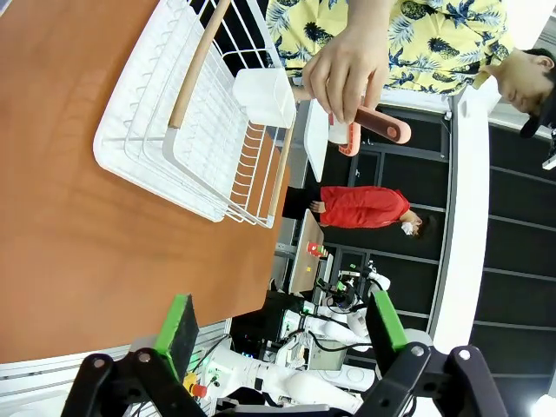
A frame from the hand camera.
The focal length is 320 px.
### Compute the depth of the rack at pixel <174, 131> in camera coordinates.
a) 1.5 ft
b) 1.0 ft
b

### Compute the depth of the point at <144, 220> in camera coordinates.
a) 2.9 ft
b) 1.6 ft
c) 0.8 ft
b

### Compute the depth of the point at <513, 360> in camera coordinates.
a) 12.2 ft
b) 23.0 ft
a

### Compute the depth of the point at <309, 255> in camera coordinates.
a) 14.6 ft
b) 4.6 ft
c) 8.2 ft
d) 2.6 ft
c

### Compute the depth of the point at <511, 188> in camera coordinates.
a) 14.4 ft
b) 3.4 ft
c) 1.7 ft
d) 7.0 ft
a

